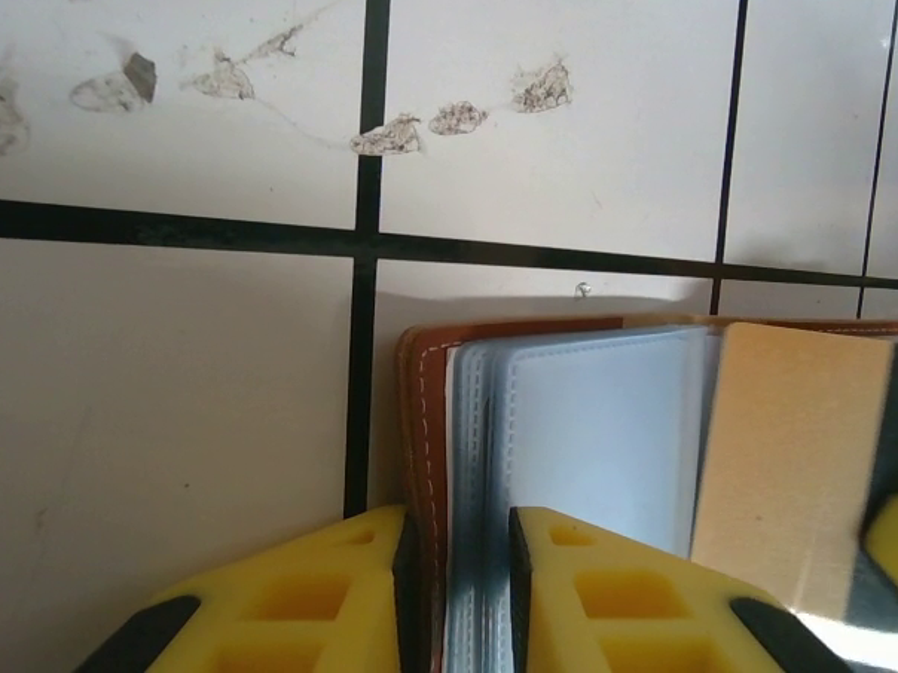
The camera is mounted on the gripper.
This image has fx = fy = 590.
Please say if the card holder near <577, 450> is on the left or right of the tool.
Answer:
Right
